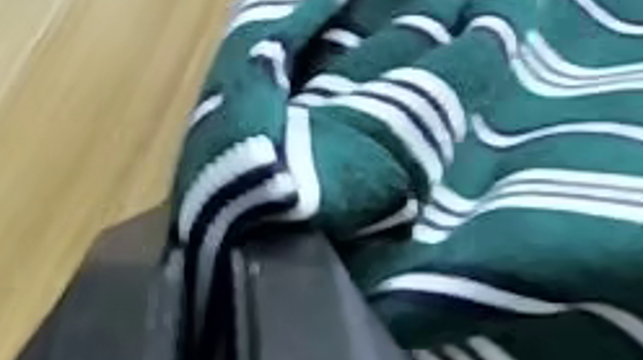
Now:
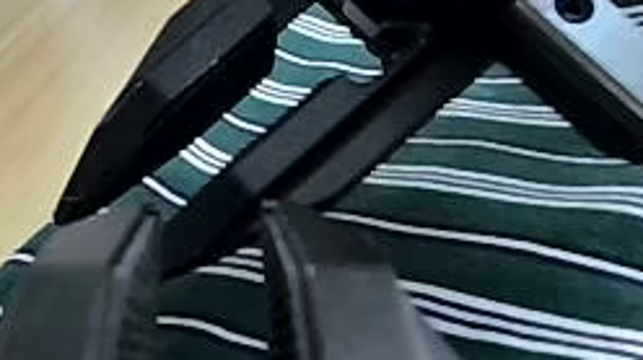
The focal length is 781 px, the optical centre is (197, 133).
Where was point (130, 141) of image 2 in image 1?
moved
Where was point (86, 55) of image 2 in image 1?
out of view
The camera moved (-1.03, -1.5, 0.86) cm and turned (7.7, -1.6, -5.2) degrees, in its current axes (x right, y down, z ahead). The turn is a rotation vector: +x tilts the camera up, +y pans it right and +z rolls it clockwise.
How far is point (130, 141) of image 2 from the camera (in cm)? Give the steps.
Match in image 1: it moved, so can't triangulate
Depth: about 16.3 cm
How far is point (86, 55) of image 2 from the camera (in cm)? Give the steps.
Match in image 1: out of view, so can't triangulate
Depth: about 34.7 cm
